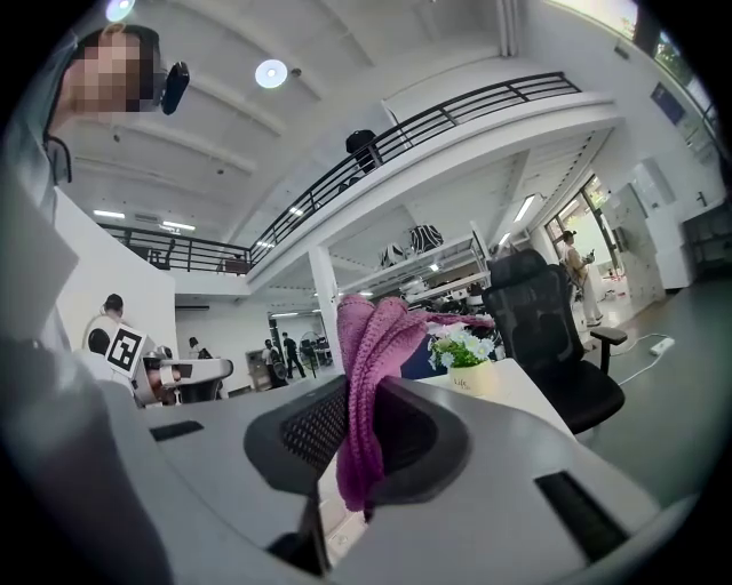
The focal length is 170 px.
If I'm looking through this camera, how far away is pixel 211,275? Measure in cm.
312.5 cm
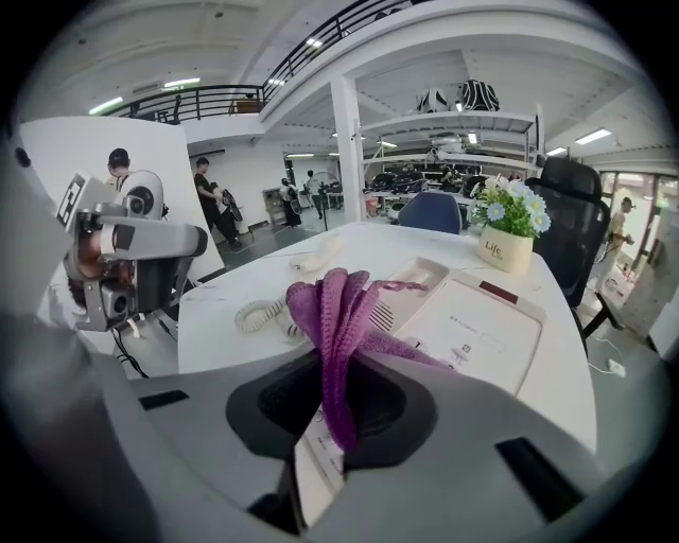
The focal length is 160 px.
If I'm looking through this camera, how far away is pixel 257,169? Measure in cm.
389.2 cm
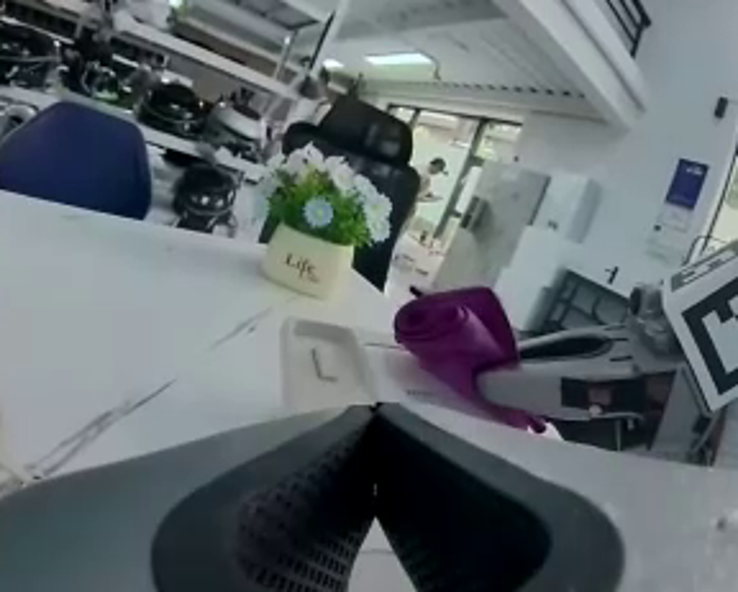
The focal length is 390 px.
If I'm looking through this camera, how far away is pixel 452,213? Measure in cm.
476.7 cm
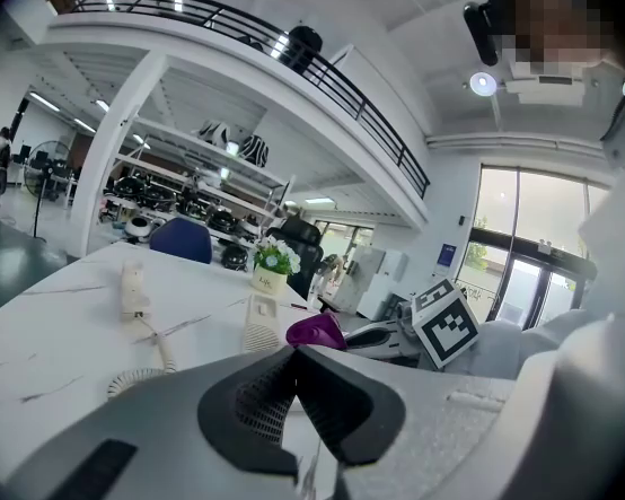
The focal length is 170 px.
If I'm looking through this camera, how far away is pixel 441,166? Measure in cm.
357.6 cm
